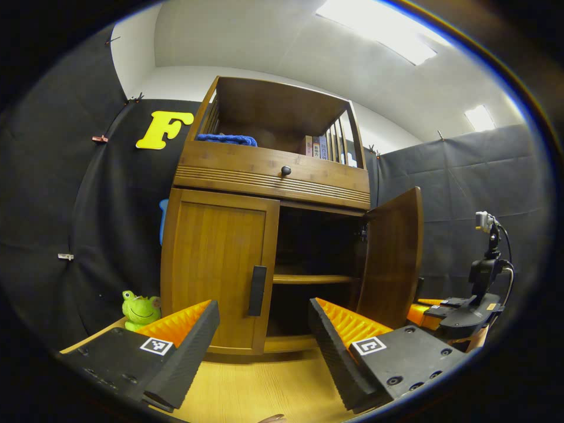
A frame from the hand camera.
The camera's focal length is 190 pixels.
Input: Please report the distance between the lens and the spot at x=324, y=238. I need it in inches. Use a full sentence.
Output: The distance between the lens and the spot at x=324, y=238 is 32.0 in.
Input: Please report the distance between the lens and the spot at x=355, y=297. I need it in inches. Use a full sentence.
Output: The distance between the lens and the spot at x=355, y=297 is 19.4 in.
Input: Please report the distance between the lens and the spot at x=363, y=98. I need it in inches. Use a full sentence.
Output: The distance between the lens and the spot at x=363, y=98 is 77.7 in.
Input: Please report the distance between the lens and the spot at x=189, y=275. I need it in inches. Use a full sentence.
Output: The distance between the lens and the spot at x=189, y=275 is 15.5 in.
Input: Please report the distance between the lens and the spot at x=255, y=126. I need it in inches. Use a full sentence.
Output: The distance between the lens and the spot at x=255, y=126 is 36.9 in.
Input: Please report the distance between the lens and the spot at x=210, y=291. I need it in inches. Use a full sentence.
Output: The distance between the lens and the spot at x=210, y=291 is 15.8 in.
